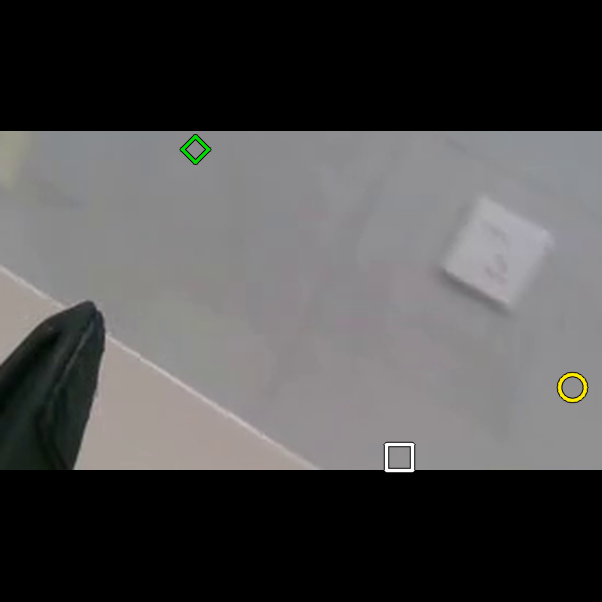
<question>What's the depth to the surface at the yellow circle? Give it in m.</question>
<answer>0.717 meters</answer>
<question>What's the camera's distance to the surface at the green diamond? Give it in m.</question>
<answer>0.823 meters</answer>
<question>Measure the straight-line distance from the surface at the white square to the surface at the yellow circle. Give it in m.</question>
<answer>0.202 meters</answer>
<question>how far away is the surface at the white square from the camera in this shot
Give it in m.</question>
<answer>0.793 meters</answer>
